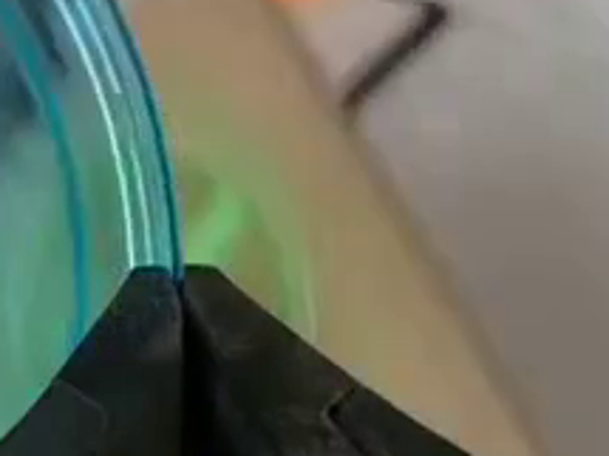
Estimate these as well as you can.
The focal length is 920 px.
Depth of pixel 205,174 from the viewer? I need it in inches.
10.5 in.

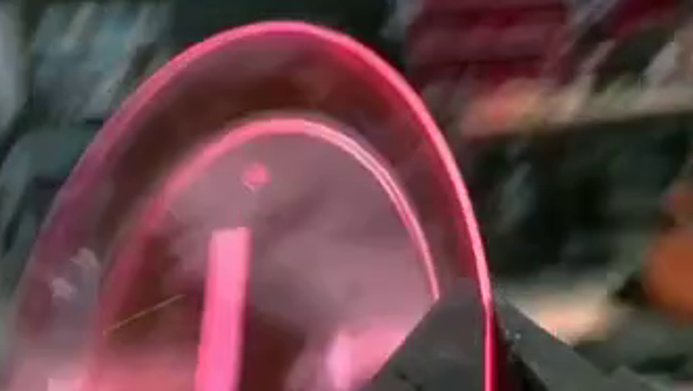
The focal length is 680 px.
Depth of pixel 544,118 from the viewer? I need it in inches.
112.1 in.

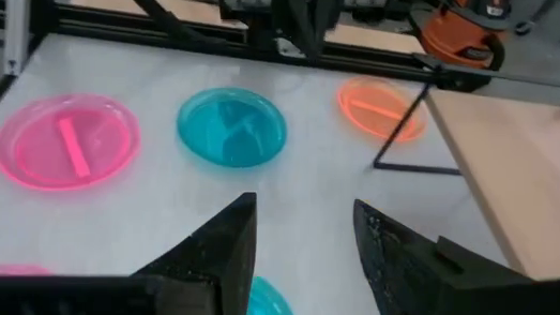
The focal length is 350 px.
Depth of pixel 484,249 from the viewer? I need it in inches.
18.0 in.

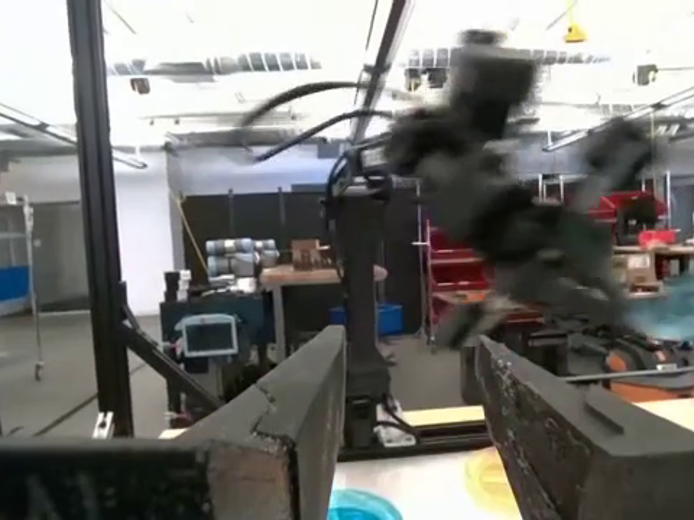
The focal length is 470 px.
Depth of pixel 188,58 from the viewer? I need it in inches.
154.5 in.

